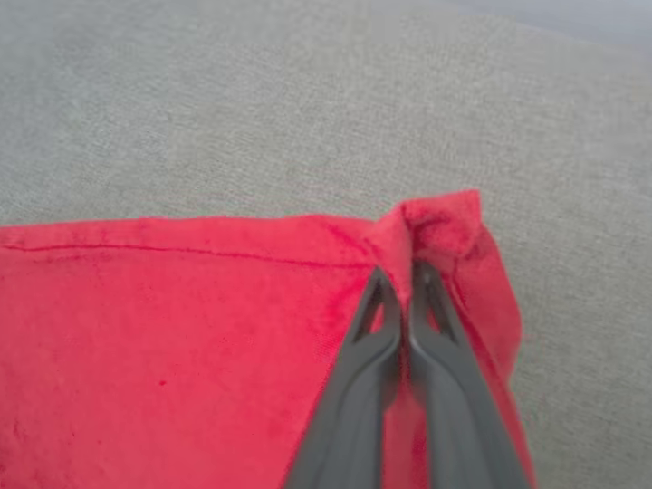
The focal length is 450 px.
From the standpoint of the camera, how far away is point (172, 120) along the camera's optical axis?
0.301 metres

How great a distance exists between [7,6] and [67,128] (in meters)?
0.160

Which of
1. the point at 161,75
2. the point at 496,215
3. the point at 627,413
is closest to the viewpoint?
the point at 627,413

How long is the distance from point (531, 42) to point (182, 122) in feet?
0.770

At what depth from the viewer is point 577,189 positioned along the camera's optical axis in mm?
230

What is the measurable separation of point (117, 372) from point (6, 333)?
0.220 ft

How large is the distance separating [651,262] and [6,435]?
333 millimetres

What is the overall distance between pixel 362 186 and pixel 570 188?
11.8 centimetres

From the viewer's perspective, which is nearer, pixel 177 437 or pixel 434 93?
pixel 177 437

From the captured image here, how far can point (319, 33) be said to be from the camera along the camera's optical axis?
312mm

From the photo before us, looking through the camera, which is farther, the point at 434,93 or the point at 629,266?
the point at 434,93

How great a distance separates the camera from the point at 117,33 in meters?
0.346

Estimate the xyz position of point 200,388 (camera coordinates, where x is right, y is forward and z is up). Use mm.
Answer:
(-56, 211, -66)

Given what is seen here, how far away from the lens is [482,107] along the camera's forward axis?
0.263m

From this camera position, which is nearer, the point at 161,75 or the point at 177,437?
the point at 177,437

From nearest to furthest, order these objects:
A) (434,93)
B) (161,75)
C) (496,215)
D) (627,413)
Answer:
(627,413), (496,215), (434,93), (161,75)

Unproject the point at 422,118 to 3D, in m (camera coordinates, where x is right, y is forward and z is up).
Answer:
(0.059, 0.267, 0.078)

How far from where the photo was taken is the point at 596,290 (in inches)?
8.21

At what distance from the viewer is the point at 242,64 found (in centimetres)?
31.0

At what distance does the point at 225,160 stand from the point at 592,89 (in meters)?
0.233

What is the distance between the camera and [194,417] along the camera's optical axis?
208 millimetres

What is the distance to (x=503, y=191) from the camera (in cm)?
23.8

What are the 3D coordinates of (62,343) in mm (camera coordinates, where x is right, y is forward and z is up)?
(-129, 238, -49)
